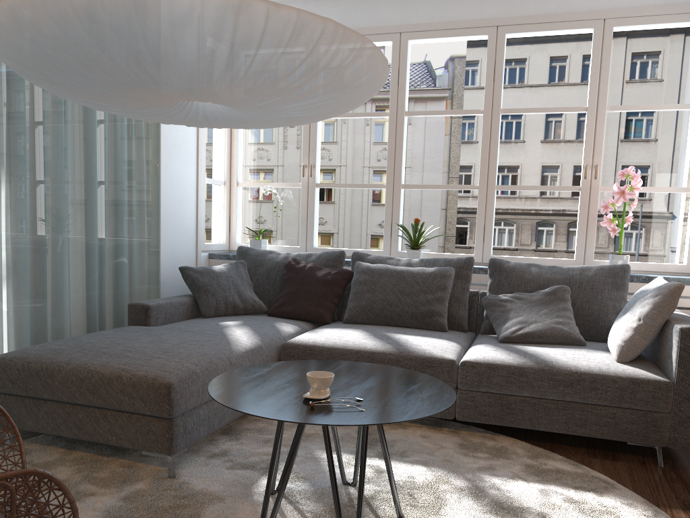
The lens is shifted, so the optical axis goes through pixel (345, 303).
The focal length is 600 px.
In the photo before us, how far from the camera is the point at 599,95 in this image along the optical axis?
13.1 feet

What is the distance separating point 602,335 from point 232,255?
2.69 meters

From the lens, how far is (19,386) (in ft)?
8.30

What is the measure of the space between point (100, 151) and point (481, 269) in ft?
8.21

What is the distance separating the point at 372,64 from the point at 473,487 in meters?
1.65

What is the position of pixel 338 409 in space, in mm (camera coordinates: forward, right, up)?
(1788, -19, -317)

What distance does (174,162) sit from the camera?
416cm

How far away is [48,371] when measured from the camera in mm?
2486

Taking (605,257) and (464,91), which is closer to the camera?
(605,257)

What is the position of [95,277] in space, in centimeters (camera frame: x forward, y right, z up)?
(350, -146, 15)

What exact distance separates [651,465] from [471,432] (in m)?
0.83

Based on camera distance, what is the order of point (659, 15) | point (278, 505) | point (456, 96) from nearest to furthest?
point (278, 505) → point (659, 15) → point (456, 96)

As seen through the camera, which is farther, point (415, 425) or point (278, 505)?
point (415, 425)

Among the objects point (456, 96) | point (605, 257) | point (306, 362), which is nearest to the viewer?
point (306, 362)

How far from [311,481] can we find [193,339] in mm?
1026

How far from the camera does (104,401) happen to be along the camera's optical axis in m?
2.40

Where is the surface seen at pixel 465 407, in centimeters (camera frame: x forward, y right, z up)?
(294, 59, -51)

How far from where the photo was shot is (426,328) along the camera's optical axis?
11.8ft

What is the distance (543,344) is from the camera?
324 cm

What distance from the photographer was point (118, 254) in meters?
3.67

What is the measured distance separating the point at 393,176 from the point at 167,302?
76.5 inches

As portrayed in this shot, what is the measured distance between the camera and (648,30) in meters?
49.6

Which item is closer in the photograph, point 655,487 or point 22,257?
point 655,487
